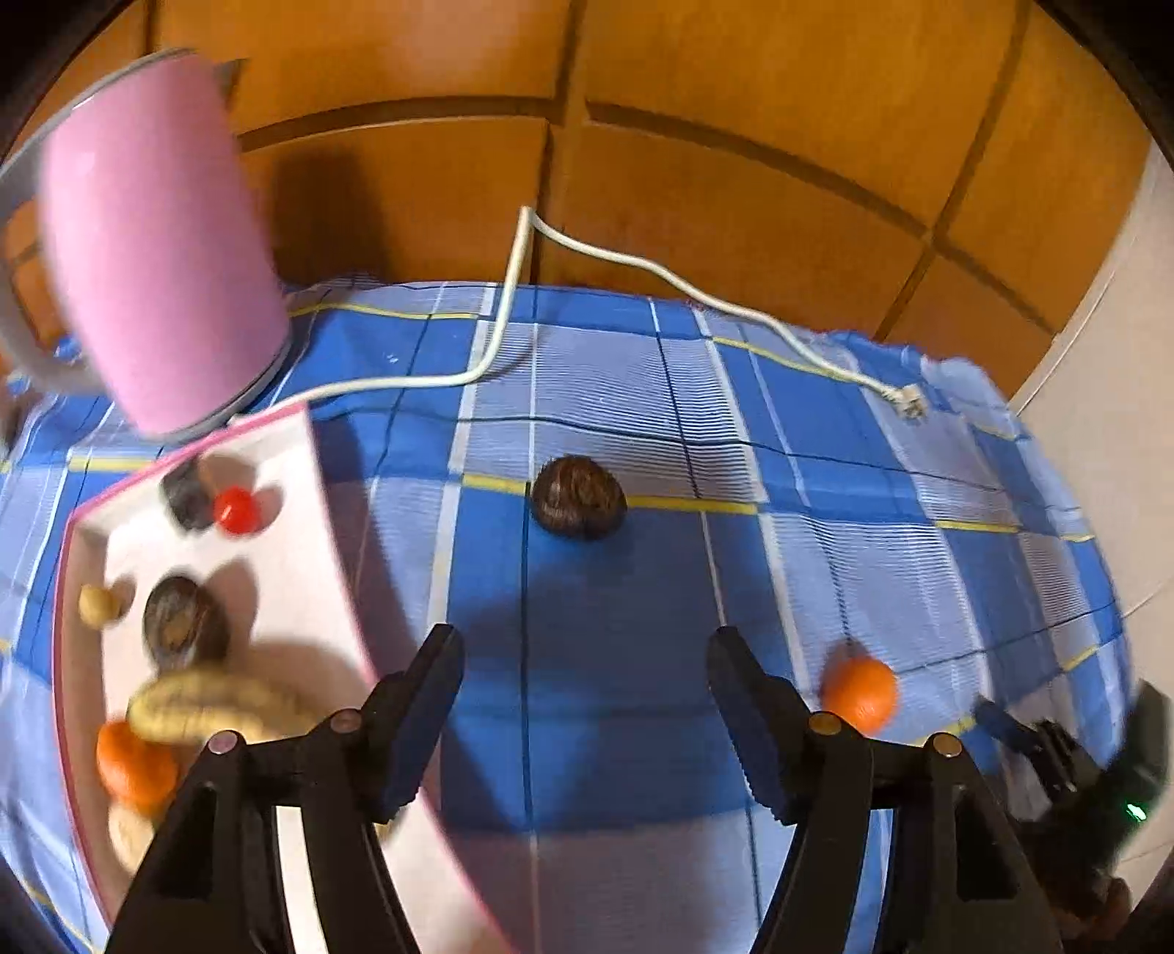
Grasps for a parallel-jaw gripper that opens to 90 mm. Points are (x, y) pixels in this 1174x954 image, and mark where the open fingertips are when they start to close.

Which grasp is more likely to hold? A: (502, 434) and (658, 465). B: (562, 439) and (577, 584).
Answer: B

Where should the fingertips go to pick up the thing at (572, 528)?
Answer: [[512, 485], [644, 525]]

